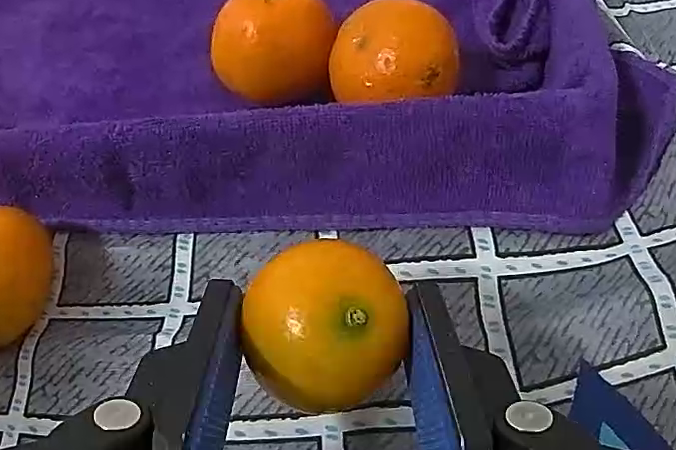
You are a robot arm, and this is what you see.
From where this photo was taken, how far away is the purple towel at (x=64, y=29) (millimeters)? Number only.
277
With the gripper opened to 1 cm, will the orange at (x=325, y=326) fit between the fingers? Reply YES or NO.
NO
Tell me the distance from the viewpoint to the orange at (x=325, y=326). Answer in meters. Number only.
0.099
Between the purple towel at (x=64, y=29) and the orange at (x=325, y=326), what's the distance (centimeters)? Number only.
23.4
